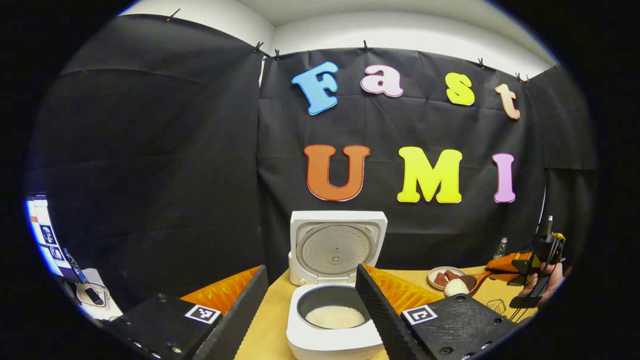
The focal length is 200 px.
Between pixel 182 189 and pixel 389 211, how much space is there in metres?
0.914

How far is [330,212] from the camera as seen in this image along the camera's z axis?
45.5 cm

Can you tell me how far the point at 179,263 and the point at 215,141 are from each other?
628 mm

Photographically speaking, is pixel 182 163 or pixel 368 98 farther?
pixel 368 98

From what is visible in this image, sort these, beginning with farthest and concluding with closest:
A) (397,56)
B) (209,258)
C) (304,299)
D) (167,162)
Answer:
1. (397,56)
2. (209,258)
3. (167,162)
4. (304,299)

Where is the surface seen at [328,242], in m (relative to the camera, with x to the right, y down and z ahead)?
(0.021, 0.172, 0.445)

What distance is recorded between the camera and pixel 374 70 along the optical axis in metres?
0.864

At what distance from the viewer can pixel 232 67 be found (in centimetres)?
76.4

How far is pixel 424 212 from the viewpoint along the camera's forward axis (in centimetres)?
79.9

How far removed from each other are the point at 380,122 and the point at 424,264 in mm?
849

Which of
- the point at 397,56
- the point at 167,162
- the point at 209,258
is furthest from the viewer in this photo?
the point at 397,56

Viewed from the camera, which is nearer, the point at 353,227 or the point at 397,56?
the point at 353,227

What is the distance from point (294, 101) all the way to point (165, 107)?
2.210 ft

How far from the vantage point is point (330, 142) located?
93.3 cm

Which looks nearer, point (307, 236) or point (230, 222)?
point (307, 236)

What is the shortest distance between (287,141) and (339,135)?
0.904 ft

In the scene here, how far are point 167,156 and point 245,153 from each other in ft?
1.363

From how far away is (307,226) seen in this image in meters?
0.423

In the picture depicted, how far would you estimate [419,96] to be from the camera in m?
0.814

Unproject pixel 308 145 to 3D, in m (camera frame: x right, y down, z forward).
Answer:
(-0.060, -0.201, 0.965)

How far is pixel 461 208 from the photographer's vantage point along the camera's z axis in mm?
748

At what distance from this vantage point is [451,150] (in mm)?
775

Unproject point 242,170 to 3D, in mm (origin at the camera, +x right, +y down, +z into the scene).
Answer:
(-385, -58, 902)
